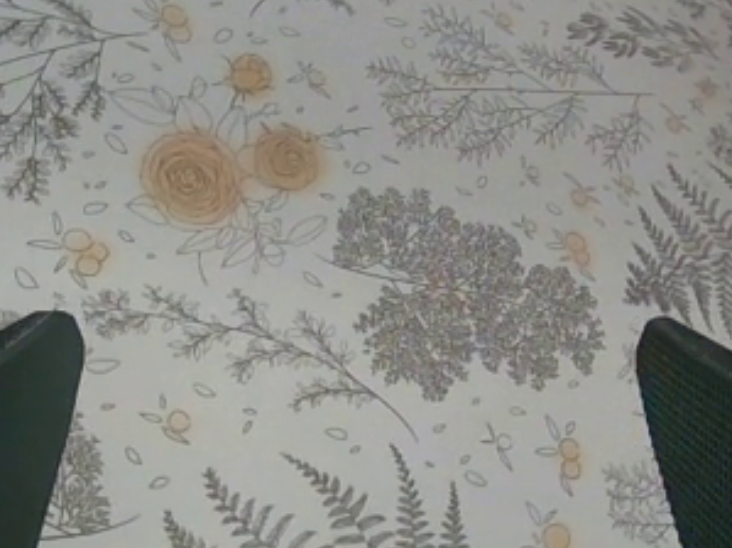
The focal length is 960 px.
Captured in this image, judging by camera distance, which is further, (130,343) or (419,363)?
(419,363)

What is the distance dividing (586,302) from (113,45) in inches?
8.96

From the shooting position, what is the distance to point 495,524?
369 mm

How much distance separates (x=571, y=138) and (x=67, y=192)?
24.0cm

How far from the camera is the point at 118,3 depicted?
0.37 m

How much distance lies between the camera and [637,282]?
44.5 centimetres

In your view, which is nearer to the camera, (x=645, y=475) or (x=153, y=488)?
(x=153, y=488)

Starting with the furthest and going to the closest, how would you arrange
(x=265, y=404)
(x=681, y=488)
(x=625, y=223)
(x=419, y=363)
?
1. (x=625, y=223)
2. (x=419, y=363)
3. (x=265, y=404)
4. (x=681, y=488)

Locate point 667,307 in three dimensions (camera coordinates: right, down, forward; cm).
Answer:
(14.0, 1.5, 44.8)

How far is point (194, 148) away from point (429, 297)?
11.1 centimetres

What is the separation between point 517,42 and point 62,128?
0.748ft

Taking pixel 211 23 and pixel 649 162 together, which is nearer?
pixel 211 23

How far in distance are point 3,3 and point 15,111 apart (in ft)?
0.15

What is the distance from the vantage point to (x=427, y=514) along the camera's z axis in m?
0.36

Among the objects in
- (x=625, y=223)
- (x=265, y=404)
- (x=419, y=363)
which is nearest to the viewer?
(x=265, y=404)

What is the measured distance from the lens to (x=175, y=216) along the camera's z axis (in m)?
0.35

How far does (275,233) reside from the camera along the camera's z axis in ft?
1.21

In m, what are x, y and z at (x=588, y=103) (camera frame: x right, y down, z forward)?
(0.110, -0.084, 0.472)

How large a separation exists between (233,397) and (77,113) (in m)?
0.12

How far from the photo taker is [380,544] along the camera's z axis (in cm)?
34.6

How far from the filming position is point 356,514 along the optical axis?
1.133 feet

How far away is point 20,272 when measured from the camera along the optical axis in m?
0.32

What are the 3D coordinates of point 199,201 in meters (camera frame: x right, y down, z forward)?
(-0.062, -0.027, 0.359)
